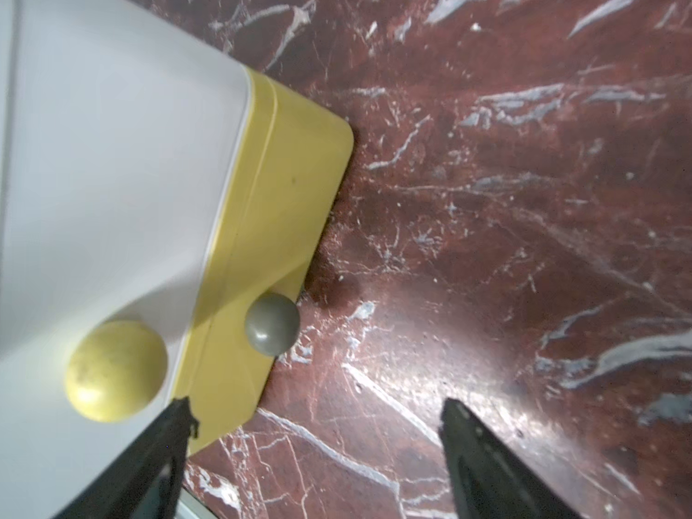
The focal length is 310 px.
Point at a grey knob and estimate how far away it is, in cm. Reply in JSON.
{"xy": [271, 322], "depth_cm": 14.8}
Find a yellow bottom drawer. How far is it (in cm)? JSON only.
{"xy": [285, 206], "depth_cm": 14.5}
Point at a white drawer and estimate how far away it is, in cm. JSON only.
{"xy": [108, 158], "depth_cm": 8.4}
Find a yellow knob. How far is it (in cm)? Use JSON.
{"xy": [116, 370], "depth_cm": 9.1}
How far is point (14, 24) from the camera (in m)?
0.06
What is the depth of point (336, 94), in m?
0.18
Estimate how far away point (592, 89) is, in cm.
11.1
